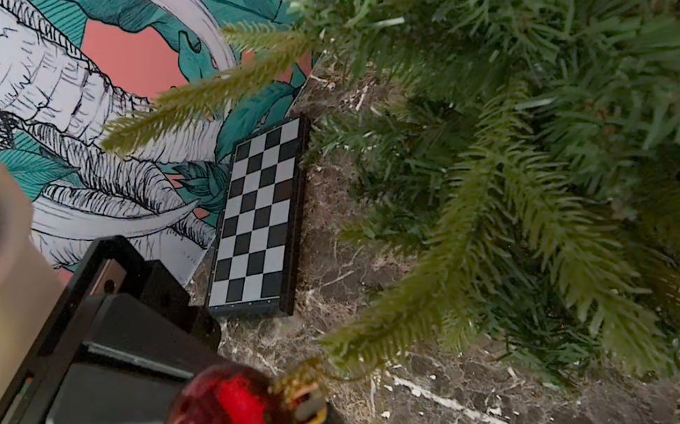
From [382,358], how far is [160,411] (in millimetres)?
64

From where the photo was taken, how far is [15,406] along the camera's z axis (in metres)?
0.121

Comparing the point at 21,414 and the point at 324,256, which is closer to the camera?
the point at 21,414

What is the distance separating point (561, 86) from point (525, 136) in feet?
0.064

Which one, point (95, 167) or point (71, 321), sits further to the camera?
point (95, 167)

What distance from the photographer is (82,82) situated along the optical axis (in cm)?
57.5

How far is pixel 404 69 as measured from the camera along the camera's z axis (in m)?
0.196

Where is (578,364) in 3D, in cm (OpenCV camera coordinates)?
(9.3, 5.8, 22.7)

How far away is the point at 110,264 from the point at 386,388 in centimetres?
38.0

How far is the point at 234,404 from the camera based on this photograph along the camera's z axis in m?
0.087

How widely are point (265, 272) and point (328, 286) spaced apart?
86 millimetres

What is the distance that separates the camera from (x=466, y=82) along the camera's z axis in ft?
0.692

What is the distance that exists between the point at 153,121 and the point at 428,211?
116mm

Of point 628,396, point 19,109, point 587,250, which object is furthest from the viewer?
point 19,109

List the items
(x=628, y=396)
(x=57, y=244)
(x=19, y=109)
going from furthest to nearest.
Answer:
1. (x=57, y=244)
2. (x=19, y=109)
3. (x=628, y=396)

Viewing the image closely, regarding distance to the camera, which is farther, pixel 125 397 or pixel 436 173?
pixel 436 173

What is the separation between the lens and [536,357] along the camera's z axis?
0.228 metres

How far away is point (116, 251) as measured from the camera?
161 mm

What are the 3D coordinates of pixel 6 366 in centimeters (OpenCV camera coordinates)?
(-9.8, 4.3, 12.1)

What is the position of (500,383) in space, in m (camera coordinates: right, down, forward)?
(0.124, 0.131, 0.439)

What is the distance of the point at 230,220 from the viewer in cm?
68.5

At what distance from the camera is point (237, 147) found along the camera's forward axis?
754 millimetres

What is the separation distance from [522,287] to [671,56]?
3.60 inches
